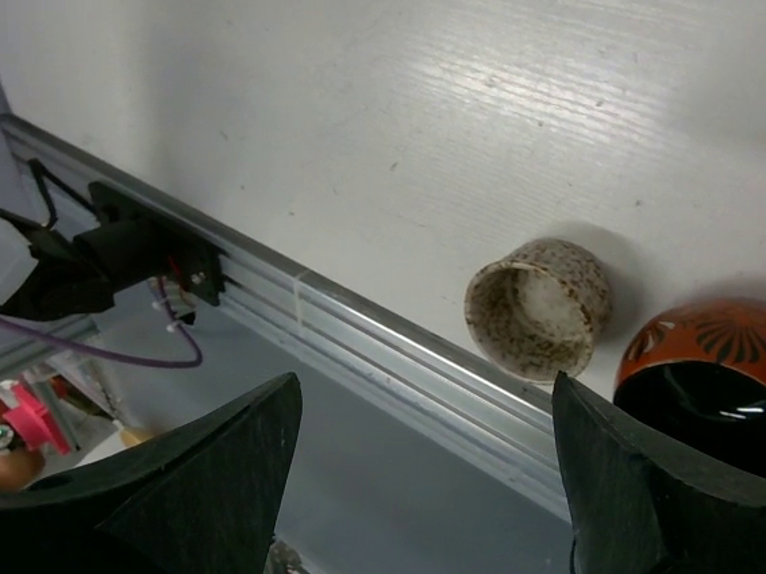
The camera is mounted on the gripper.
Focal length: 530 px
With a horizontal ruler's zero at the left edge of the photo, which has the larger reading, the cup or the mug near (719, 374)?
the mug
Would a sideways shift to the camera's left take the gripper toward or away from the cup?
away from
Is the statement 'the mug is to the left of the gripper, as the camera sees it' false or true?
false
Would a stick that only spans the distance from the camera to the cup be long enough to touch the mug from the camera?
yes
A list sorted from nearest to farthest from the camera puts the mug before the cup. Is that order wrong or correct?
correct
